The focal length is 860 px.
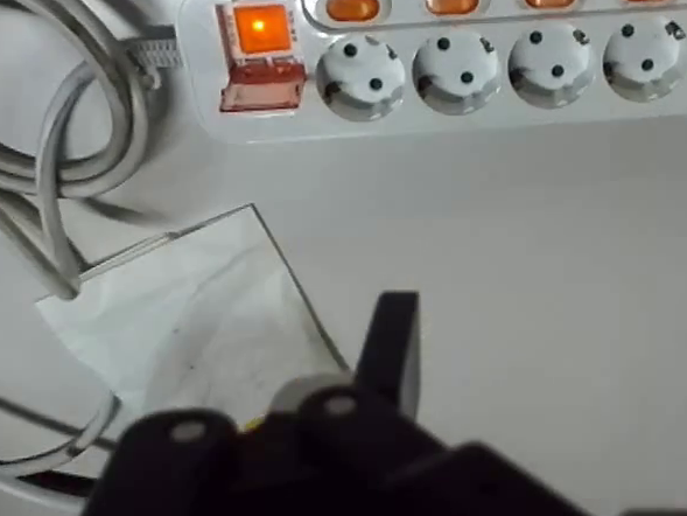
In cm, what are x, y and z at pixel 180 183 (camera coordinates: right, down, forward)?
(-8.1, -3.8, 45.7)

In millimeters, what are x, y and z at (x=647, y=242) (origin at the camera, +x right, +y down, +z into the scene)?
(166, -8, 449)

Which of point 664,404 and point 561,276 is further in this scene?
point 664,404

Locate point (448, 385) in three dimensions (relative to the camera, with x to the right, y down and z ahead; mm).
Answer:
(63, 76, 509)

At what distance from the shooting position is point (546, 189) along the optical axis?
1.438ft

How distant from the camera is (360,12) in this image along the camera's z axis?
14.33 inches

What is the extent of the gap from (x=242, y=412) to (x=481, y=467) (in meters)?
0.43

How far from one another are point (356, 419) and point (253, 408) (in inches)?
15.86

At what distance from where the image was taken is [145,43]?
40.4 cm

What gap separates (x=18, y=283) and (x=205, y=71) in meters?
0.18

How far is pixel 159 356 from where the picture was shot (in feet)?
1.62

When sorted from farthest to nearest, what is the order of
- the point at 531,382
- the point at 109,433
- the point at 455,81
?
1. the point at 109,433
2. the point at 531,382
3. the point at 455,81

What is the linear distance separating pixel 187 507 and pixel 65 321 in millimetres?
412

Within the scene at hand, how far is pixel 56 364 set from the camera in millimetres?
522

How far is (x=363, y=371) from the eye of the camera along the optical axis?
0.13 meters

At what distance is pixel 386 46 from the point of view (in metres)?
0.38

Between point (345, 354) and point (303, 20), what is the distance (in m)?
0.21

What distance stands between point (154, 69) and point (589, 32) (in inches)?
7.78

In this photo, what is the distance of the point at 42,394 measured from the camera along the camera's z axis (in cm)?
53.4

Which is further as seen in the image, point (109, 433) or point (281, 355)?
point (109, 433)

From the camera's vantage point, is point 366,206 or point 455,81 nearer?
point 455,81

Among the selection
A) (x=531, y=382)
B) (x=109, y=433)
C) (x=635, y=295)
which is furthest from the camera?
(x=109, y=433)

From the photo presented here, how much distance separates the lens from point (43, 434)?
55.0 cm
